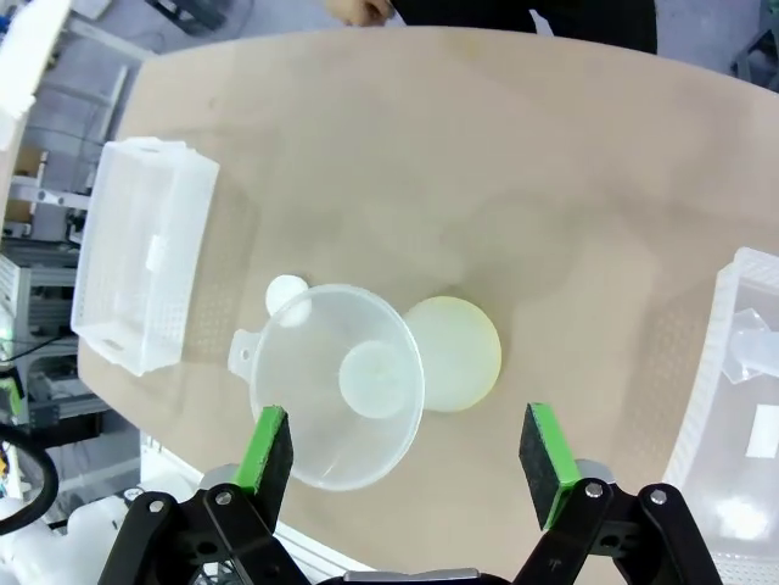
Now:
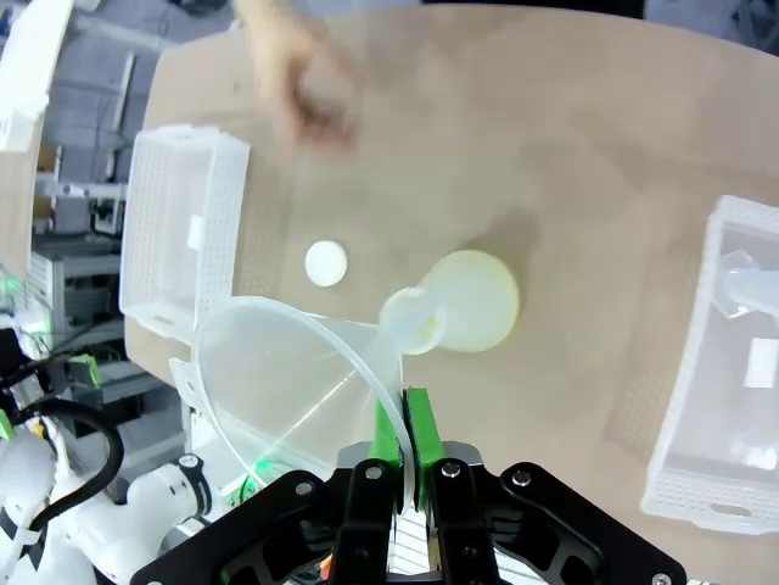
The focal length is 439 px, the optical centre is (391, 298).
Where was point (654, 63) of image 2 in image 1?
[665, 99]
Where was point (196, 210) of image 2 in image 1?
[157, 229]
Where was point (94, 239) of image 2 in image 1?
[67, 249]
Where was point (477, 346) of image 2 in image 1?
[450, 405]
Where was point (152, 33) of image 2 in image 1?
[147, 47]
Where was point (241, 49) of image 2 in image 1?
[222, 60]
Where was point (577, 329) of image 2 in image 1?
[565, 391]
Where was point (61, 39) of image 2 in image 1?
[53, 42]
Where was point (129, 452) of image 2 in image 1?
[85, 471]
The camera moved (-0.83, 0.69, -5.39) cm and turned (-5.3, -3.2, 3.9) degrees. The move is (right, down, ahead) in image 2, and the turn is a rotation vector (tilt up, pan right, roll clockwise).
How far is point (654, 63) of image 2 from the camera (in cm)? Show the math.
Match in image 1: (665, 99)
Lens distortion: too large to triangulate
Estimated depth ~ 34.7 cm
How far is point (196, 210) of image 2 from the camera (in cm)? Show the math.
Match in image 1: (157, 229)
Lens distortion: too large to triangulate
Estimated depth ~ 63.2 cm
